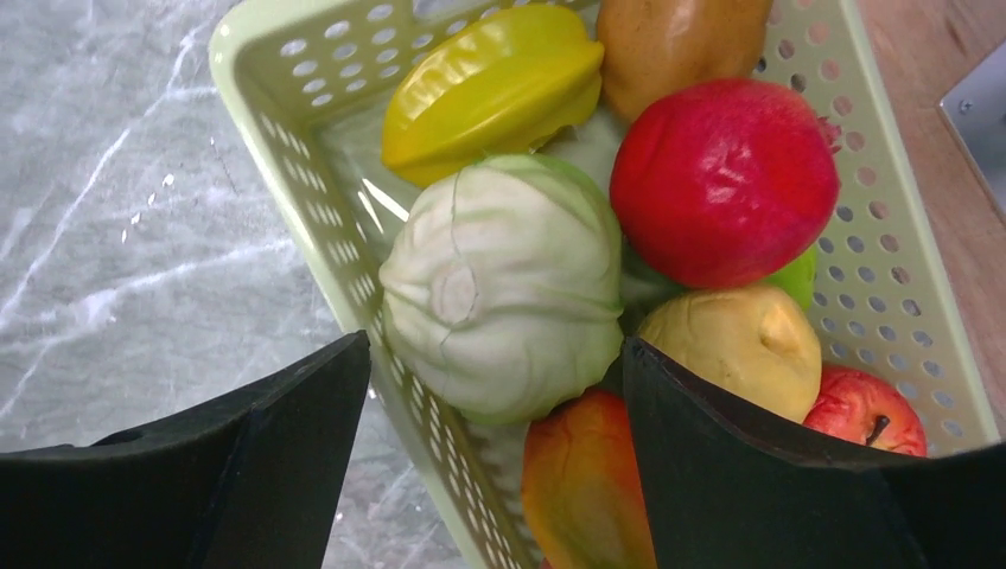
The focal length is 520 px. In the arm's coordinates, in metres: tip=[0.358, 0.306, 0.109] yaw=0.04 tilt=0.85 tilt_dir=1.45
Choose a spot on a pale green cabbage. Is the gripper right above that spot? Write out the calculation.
Pale green cabbage: at (504, 262)
Spot straight below the gripper: (492, 346)
Gap right in the picture: about 0.003 m
Gap up in the picture: about 0.025 m
Picture right, in the arm's axes = (cos(yaw), sin(yaw)) = (cos(0.04), sin(0.04)) = (0.999, 0.040)
Picture up, in the arm's axes = (-sin(yaw), cos(yaw)) = (-0.040, 0.999)
Move = gap right * picture right + gap up * picture up = 0.003 * (0.999, 0.040) + 0.025 * (-0.040, 0.999) = (0.002, 0.025) m
Goal = tip + move = (0.358, 0.306) + (0.002, 0.025) = (0.360, 0.331) m
Length of the move = sqrt(0.002^2 + 0.025^2) = 0.025 m
Lined up (within 0.02 m)? 0.025 >= 0.02, so no
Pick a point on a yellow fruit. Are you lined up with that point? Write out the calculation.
Yellow fruit: at (742, 338)
Spot straight below the gripper: (492, 346)
Gap right in the picture: about 0.091 m
Gap up in the picture: about -0.002 m
Picture right, in the arm's axes = (cos(yaw), sin(yaw)) = (cos(0.04), sin(0.04)) = (0.999, 0.040)
Picture up, in the arm's axes = (-sin(yaw), cos(yaw)) = (-0.040, 0.999)
Move = gap right * picture right + gap up * picture up = 0.091 * (0.999, 0.040) + (-0.002) * (-0.040, 0.999) = (0.091, 0.002) m
Goal = tip + move = (0.358, 0.306) + (0.091, 0.002) = (0.449, 0.308) m
Length of the move = sqrt(0.091^2 + 0.002^2) = 0.091 m
Lined up (within 0.02 m)? 0.091 >= 0.02, so no
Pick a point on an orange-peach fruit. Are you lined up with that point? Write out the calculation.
Orange-peach fruit: at (581, 486)
Spot straight below the gripper: (492, 346)
Gap right in the picture: about 0.029 m
Gap up in the picture: about -0.046 m
Picture right, in the arm's axes = (cos(yaw), sin(yaw)) = (cos(0.04), sin(0.04)) = (0.999, 0.040)
Picture up, in the arm's axes = (-sin(yaw), cos(yaw)) = (-0.040, 0.999)
Move = gap right * picture right + gap up * picture up = 0.029 * (0.999, 0.040) + (-0.046) * (-0.040, 0.999) = (0.031, -0.045) m
Goal = tip + move = (0.358, 0.306) + (0.031, -0.045) = (0.389, 0.261) m
Length of the move = sqrt(0.031^2 + (-0.045)^2) = 0.055 m
Lined up (within 0.02 m)? 0.055 >= 0.02, so no
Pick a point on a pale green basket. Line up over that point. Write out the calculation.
Pale green basket: at (295, 71)
Spot straight below the gripper: (492, 346)
Gap right in the picture: about -0.062 m
Gap up in the picture: about 0.089 m
Picture right, in the arm's axes = (cos(yaw), sin(yaw)) = (cos(0.04), sin(0.04)) = (0.999, 0.040)
Picture up, in the arm's axes = (-sin(yaw), cos(yaw)) = (-0.040, 0.999)
Move = gap right * picture right + gap up * picture up = -0.062 * (0.999, 0.040) + 0.089 * (-0.040, 0.999) = (-0.065, 0.086) m
Goal = tip + move = (0.358, 0.306) + (-0.065, 0.086) = (0.293, 0.392) m
Length of the move = sqrt((-0.065)^2 + 0.086^2) = 0.108 m
Lined up to begin with (within 0.02 m)? 0.108 >= 0.02, so no
